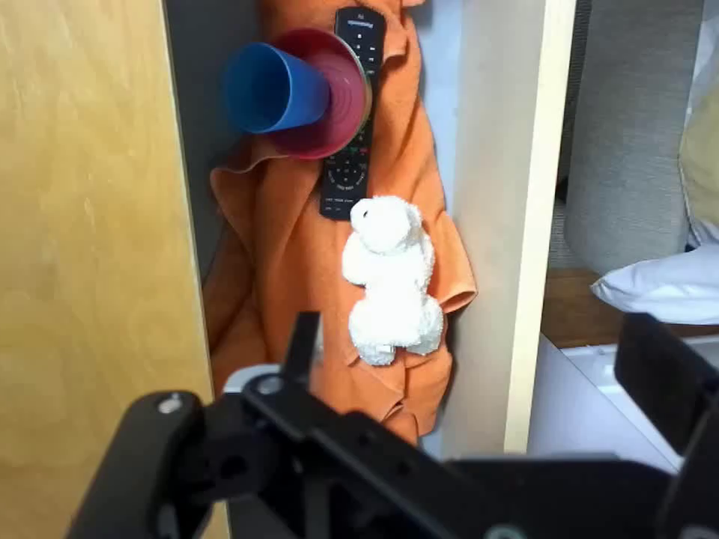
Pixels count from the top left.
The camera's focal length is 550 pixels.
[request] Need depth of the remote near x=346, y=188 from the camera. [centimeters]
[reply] Roughly 59.9cm from the viewpoint.
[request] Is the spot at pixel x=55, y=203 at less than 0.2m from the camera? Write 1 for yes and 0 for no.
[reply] 0
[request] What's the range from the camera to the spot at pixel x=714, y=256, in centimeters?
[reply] 83.2cm from the camera.
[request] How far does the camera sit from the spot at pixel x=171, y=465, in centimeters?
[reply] 9.2cm or so.
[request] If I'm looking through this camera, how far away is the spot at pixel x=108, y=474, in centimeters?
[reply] The spot at pixel x=108, y=474 sits about 8.9cm away.
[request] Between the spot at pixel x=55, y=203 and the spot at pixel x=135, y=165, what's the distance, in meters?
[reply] Just about 0.058m.
